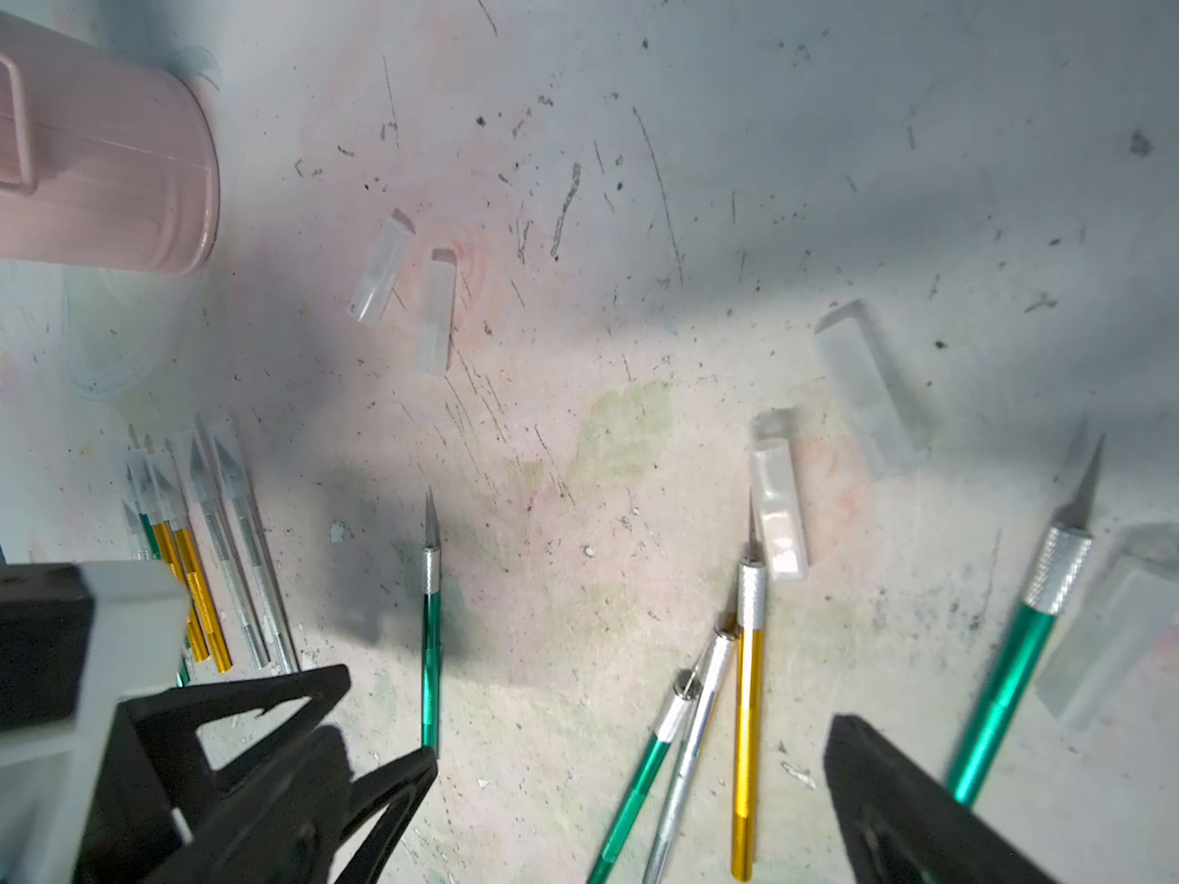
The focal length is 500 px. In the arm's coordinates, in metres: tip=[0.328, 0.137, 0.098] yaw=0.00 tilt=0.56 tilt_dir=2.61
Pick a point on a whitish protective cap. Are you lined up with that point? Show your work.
Whitish protective cap: at (1136, 602)
Going straight down, the gripper lands at: (700, 570)
Offset right in the image ~ 0.103 m
Offset up in the image ~ 0.016 m, ignoring height (the point only appears below the landing spot because of the viewpoint)
Image right, in the arm's axes = (cos(yaw), sin(yaw)) = (cos(0.00), sin(0.00)) = (1.000, 0.000)
Image up, in the arm's axes = (-sin(yaw), cos(yaw)) = (0.000, 1.000)
Move = offset right * image right + offset up * image up = 0.103 * (1.000, 0.000) + 0.016 * (0.000, 1.000) = (0.103, 0.016) m
New position = tip + move = (0.328, 0.137) + (0.103, 0.016) = (0.431, 0.153) m
Length of the move = sqrt(0.103**2 + 0.016**2) = 0.104 m
Lined up (within 0.02 m)? 0.104 >= 0.02, so no
